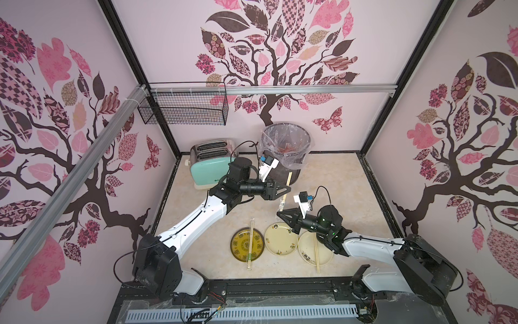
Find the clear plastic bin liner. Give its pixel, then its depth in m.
(290, 143), 1.070 m
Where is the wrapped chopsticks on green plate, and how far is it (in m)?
(251, 232), 0.883 m
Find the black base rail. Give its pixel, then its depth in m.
(271, 289), 0.766 m
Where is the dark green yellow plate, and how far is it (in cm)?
(240, 240), 88.3 cm
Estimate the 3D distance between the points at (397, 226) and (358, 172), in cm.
33.4
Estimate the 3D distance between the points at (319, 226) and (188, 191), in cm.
70.9
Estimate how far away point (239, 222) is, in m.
0.937
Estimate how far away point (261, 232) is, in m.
0.905
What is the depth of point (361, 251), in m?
0.578
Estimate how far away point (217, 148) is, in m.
0.984
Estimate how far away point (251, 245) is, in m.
0.851
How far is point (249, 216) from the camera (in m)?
0.964
